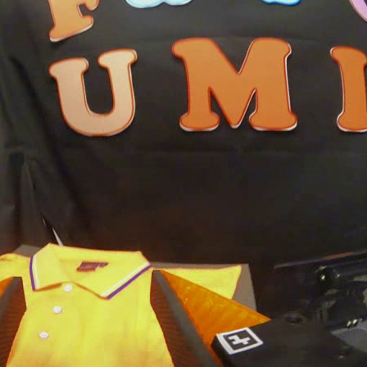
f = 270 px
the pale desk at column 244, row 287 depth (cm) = 34.9
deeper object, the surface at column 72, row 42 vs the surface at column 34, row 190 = surface at column 34, row 190
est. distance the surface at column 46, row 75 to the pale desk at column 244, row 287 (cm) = 104.3
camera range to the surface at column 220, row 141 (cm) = 86.7
